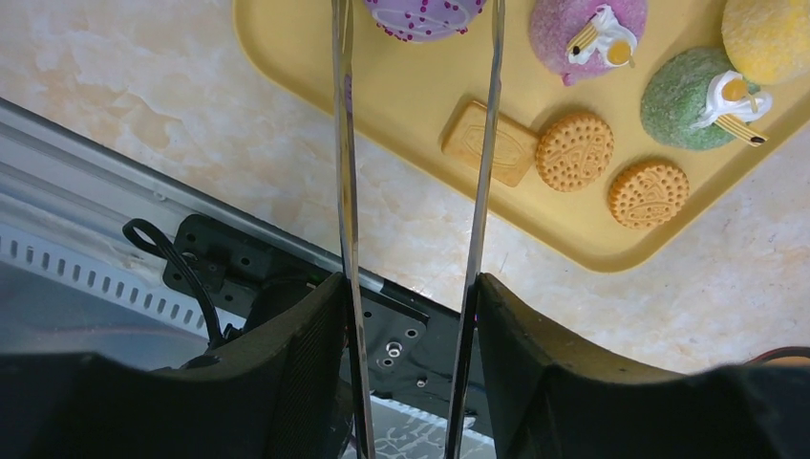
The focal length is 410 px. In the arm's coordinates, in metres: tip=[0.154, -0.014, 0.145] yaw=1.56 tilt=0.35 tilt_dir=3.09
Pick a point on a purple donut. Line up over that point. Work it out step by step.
Purple donut: at (420, 21)
Spot straight below the gripper: (409, 158)
Gap right in the image ≈ 0.005 m
Gap up in the image ≈ 0.079 m
Image right, in the arm's axes = (cos(yaw), sin(yaw)) = (cos(1.56), sin(1.56)) = (0.011, 1.000)
Image up, in the arm's axes = (-sin(yaw), cos(yaw)) = (-1.000, 0.011)
Move = gap right × image right + gap up × image up = 0.005 × (0.011, 1.000) + 0.079 × (-1.000, 0.011) = (-0.079, 0.006) m
Goal = tip + move = (0.154, -0.014) + (-0.079, 0.006) = (0.075, -0.008) m
Length of the move = √((-0.079)² + 0.006²) = 0.079 m
Lined up already (within 0.02 m)? 0.079 ≥ 0.02, so no
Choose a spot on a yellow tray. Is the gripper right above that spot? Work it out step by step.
Yellow tray: at (417, 80)
Spot straight below the gripper: (409, 158)
Gap right in the image ≈ 0.005 m
Gap up in the image ≈ 0.047 m
Image right, in the arm's axes = (cos(yaw), sin(yaw)) = (cos(1.56), sin(1.56)) = (0.011, 1.000)
Image up, in the arm's axes = (-sin(yaw), cos(yaw)) = (-1.000, 0.011)
Move = gap right × image right + gap up × image up = 0.005 × (0.011, 1.000) + 0.047 × (-1.000, 0.011) = (-0.047, 0.006) m
Goal = tip + move = (0.154, -0.014) + (-0.047, 0.006) = (0.107, -0.008) m
Length of the move = √((-0.047)² + 0.006²) = 0.047 m
Lined up (within 0.02 m)? 0.047 ≥ 0.02, so no
